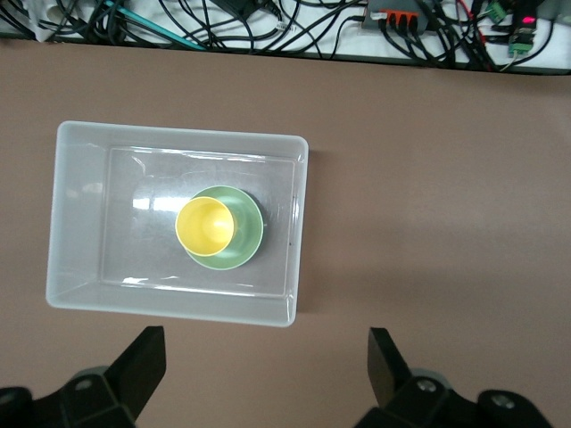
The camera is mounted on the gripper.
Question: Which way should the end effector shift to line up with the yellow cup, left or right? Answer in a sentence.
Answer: In the photo, the yellow cup is found to the left of the gripper.

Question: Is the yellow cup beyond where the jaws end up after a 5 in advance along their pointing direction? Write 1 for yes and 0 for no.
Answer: 1

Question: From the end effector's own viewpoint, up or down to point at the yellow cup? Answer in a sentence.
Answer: In this camera frame, the fingers aim at the yellow cup once they move up.

